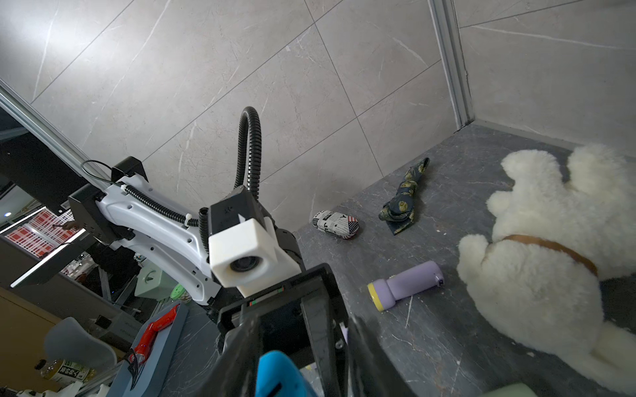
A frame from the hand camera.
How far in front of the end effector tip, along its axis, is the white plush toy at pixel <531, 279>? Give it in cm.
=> 11.4 cm
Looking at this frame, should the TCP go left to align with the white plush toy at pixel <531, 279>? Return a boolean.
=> False
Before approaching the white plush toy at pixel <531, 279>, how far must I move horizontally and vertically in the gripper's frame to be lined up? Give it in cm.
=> 23.7 cm to the right / 8.8 cm down
